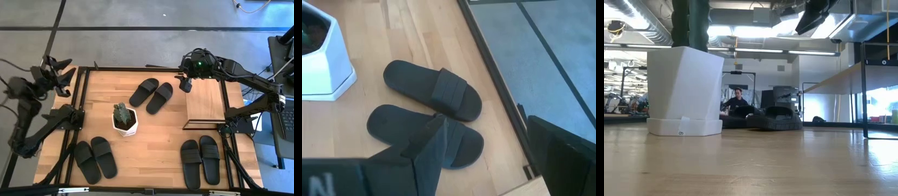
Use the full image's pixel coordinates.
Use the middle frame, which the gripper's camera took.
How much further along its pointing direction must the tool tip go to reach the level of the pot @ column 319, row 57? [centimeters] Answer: 18.6
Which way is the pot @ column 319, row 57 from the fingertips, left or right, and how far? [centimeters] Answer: left: 24.5
